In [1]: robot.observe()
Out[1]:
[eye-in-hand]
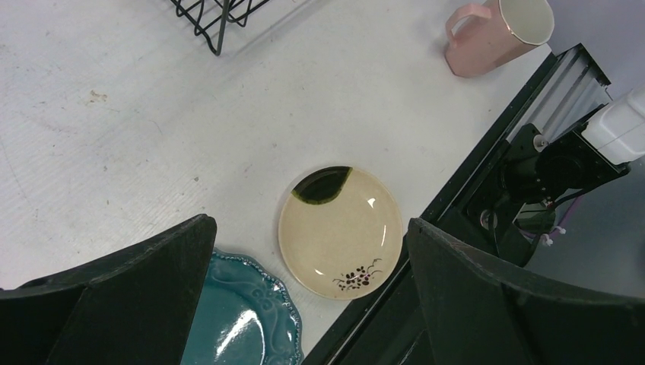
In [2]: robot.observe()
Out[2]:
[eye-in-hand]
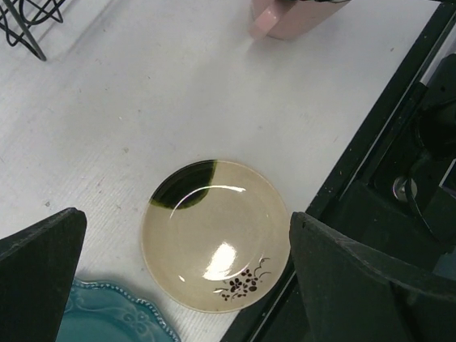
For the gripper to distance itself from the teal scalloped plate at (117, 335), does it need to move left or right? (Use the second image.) Right.
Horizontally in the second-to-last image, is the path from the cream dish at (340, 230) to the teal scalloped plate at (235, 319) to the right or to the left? Left.
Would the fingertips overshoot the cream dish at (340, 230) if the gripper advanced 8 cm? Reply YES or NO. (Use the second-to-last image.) NO.
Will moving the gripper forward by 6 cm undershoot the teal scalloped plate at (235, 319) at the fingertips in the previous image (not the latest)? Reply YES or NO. NO.
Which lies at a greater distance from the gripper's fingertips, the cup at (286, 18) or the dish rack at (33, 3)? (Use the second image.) The dish rack.
